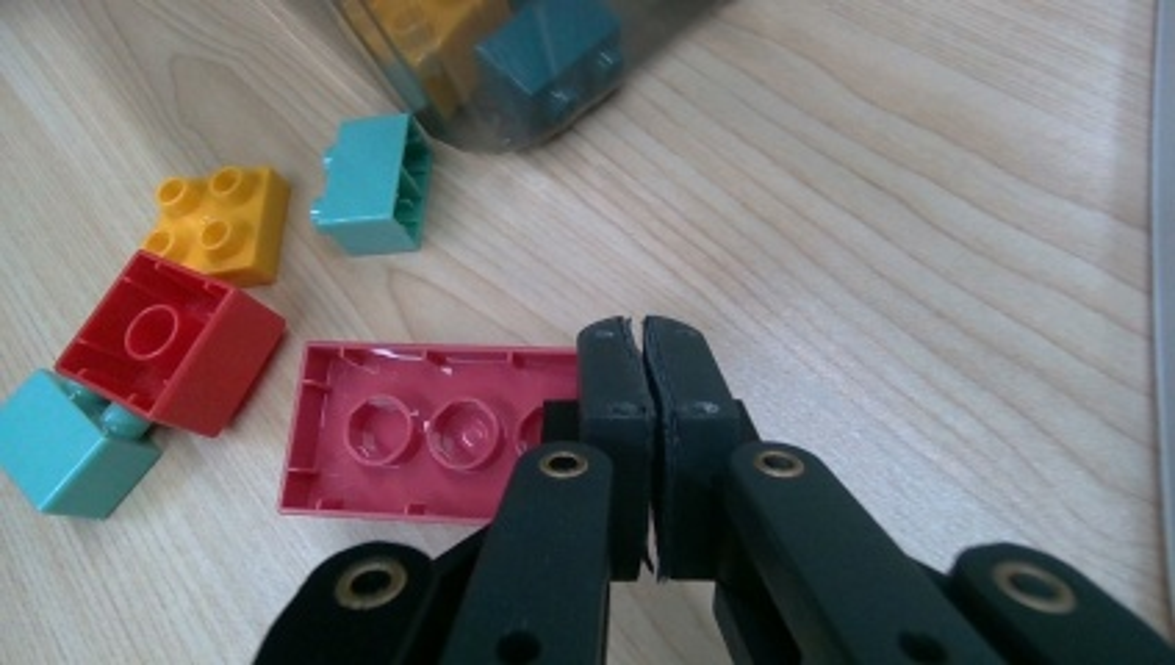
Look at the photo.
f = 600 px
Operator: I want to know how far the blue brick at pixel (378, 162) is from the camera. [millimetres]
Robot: That's 145 millimetres.
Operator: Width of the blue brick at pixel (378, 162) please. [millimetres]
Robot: My estimate is 23 millimetres.
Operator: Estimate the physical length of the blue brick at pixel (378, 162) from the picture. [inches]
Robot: About 1.3 inches, I think.
